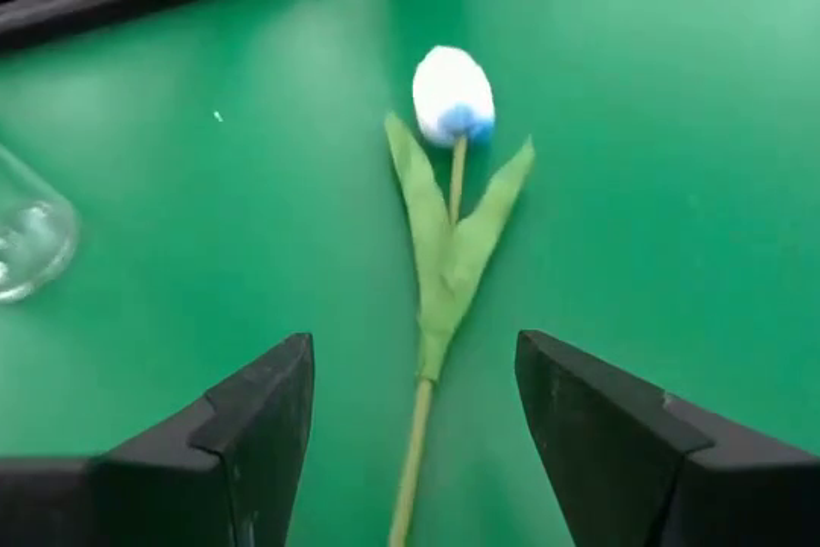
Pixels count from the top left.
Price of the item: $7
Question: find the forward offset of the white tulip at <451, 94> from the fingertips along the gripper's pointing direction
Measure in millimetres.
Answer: 137 mm

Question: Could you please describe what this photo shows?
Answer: An artificial-looking tulip with a white and blue bloom and green leaves lies on a green surface, with two dark gripper fingers on either side of its stem. Part of a clear, glass-like object is visible at the left edge, and a dark edge of something crosses the top left corner.

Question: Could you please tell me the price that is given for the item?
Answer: The price given is $7.

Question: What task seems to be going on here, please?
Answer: The gripper appears to be getting ready to pick up the flower.

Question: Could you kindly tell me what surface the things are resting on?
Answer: A smooth green surface

